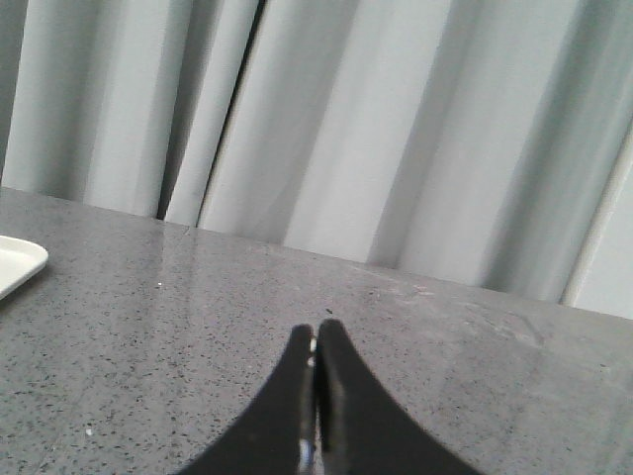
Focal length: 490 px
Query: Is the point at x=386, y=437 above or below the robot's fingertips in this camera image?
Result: below
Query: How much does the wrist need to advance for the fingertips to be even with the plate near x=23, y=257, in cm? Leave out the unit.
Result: 28
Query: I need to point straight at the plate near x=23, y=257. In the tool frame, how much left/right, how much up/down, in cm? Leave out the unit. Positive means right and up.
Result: -25, -10
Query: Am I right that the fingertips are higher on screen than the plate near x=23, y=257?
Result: no
